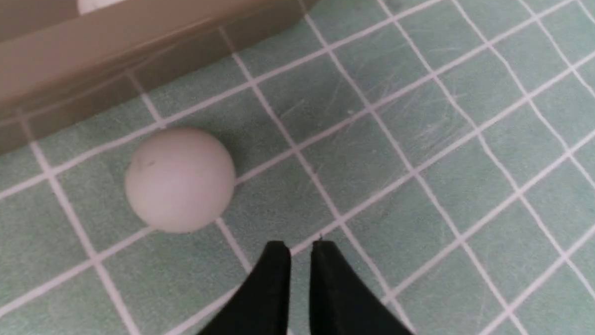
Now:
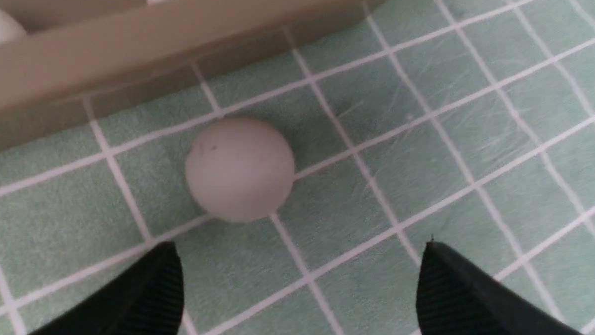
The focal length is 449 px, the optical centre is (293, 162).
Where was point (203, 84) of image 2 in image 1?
[143, 95]
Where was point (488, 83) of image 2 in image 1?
[426, 72]
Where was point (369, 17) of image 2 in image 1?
[307, 15]
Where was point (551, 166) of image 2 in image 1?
[487, 147]
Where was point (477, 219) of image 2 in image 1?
[417, 205]
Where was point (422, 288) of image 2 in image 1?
on the gripper
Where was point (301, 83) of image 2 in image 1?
[243, 87]
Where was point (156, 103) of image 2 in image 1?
[94, 119]
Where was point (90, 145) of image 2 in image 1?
[30, 167]
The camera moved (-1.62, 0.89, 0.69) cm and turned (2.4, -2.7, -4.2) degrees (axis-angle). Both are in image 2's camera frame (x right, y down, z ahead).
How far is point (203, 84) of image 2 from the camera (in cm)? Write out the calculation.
Match in image 1: (143, 95)
Lens distortion: small
Corrected for the turn = (143, 95) rotated by (-2.4, 2.7, 4.2) degrees = (171, 105)
Parallax in x = 171 - 203 = -32 px
Pixels from centre = 171 - 293 = -122 px
Depth = (focal length * move right - pixels from centre * move ahead) / parallax = (449 * (-1.62) - (-122) * 0.69) / (-32) = (-727.38 - (-84.18)) / (-32) = -643.2 / (-32) = 20.1 cm
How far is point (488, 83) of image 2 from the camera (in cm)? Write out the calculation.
Match in image 1: (426, 72)
Lens distortion: small
Corrected for the turn = (426, 72) rotated by (-2.4, 2.7, 4.2) degrees = (454, 101)
Parallax in x = 454 - 488 = -34 px
Pixels from centre = 454 - 293 = 161 px
Depth = (focal length * move right - pixels from centre * move ahead) / parallax = (449 * (-1.62) - 161 * 0.69) / (-34) = (-727.38 - 111.09) / (-34) = -838.47 / (-34) = 24.7 cm
